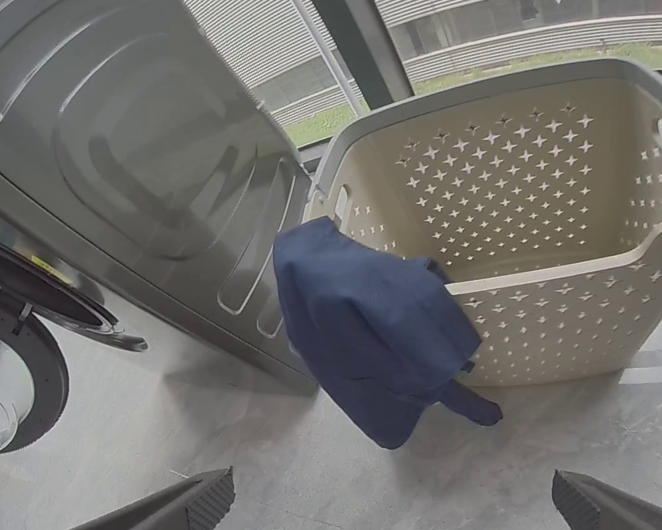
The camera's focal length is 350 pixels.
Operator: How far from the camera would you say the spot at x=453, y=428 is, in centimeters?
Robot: Approx. 47.5 centimeters
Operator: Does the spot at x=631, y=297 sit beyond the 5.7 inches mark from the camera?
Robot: Yep
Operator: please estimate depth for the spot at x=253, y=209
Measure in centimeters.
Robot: Approx. 54.3 centimeters
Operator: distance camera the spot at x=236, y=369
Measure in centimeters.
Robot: Approx. 54.3 centimeters
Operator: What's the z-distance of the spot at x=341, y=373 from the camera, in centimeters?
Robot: Approx. 31.3 centimeters
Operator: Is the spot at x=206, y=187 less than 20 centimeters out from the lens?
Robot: Nope
